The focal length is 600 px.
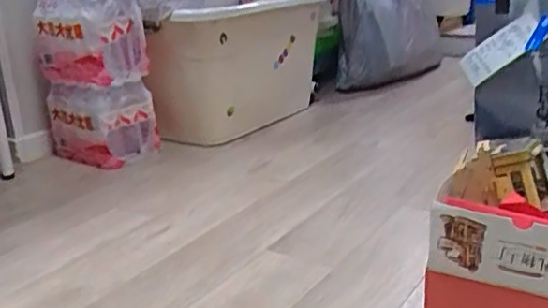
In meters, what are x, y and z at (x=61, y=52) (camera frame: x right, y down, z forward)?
(-0.559, -0.266, 1.574)

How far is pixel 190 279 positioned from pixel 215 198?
27.1 cm

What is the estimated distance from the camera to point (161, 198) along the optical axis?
1395 mm

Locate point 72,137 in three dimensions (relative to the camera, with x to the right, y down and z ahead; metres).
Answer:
(-0.554, -0.047, 1.651)

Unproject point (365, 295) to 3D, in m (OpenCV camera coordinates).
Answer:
(0.152, 0.233, 0.985)

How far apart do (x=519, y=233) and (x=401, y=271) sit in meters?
0.326

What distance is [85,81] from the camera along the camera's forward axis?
5.094 ft

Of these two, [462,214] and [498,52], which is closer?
[462,214]

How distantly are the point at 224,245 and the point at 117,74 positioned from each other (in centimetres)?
60.5

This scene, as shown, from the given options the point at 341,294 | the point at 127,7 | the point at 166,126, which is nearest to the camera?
the point at 341,294

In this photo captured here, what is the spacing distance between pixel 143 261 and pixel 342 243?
379mm

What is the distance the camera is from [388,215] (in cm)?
124.7

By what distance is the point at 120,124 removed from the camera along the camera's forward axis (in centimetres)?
160.7

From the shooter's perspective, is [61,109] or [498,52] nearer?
[498,52]

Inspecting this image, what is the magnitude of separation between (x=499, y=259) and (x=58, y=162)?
1.304 m

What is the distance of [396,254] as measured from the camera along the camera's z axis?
3.659 feet

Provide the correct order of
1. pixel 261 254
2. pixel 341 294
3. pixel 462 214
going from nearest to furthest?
pixel 462 214 → pixel 341 294 → pixel 261 254

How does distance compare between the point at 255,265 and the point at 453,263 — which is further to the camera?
the point at 255,265

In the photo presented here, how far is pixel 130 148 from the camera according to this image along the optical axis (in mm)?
1655

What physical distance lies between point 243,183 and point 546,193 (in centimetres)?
66.4

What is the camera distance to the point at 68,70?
5.171 ft

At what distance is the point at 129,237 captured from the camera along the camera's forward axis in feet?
4.158

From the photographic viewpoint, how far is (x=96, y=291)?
1.052 meters
